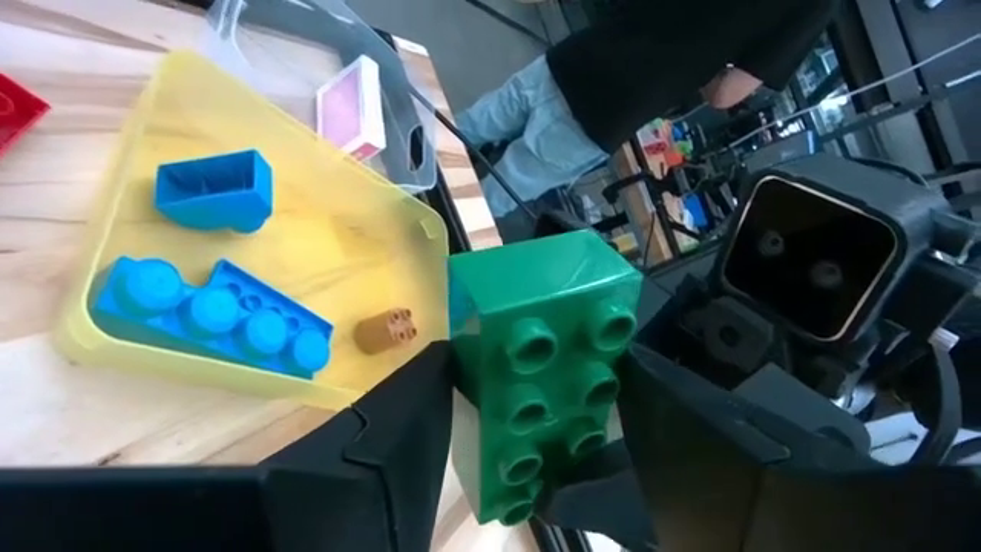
> Is the green brick @ (546, 292) found to the left or right of the chunky blue brick @ (212, 189) in this wrist-cam image?
right
> With the camera as the reference point, is the green brick @ (546, 292) closer or farther than the pink card?
closer
> right or left: where does the pink card have to go to get to the green brick @ (546, 292)?
right
